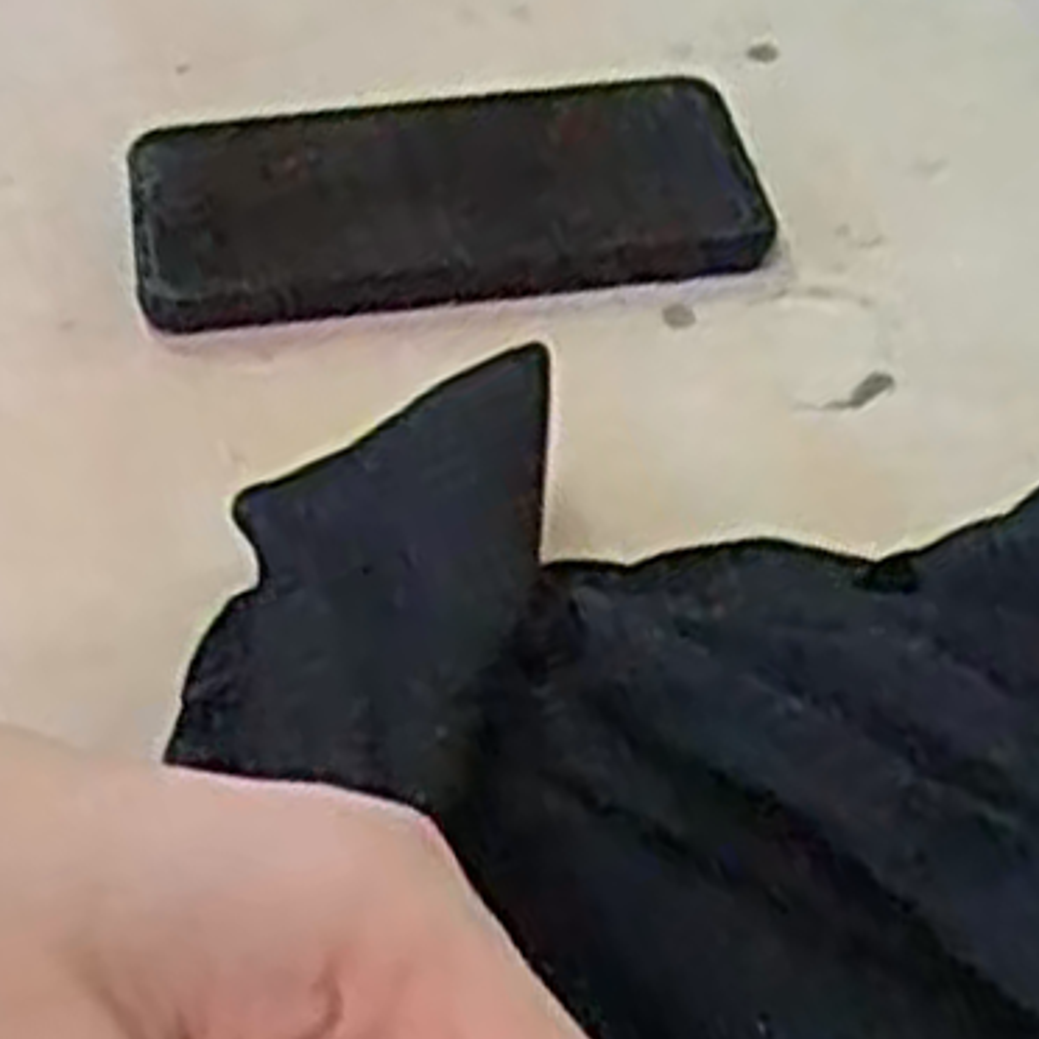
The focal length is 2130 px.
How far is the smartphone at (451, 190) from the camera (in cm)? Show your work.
Edges: (130, 236), (757, 170)
Physical size across the line of sight ~ 17.3 cm
Apparent size = sqrt((757 - 130)**2 + (236 - 170)**2) = 630 px
Distance = focal length * physical size / apparent size = 2130 * 17.3 / 630 = 58.5 cm
